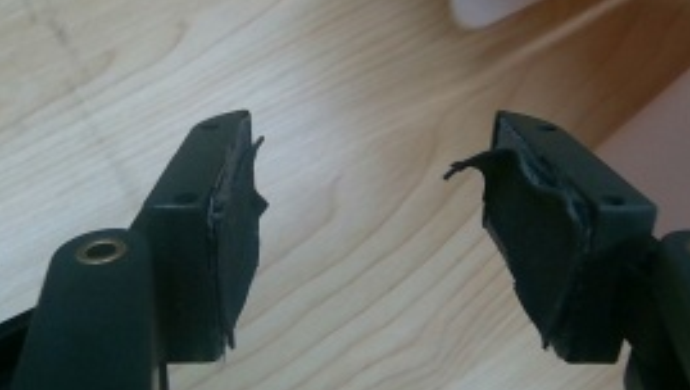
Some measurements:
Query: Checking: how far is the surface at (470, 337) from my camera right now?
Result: About 8.0 in.
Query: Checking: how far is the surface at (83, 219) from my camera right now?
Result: About 7.7 in.
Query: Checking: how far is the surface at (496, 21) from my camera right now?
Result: About 10.2 in.
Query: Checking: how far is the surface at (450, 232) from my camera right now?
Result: About 8.5 in.
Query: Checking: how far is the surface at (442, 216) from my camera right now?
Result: About 8.6 in.
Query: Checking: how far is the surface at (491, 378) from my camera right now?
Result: About 7.8 in.
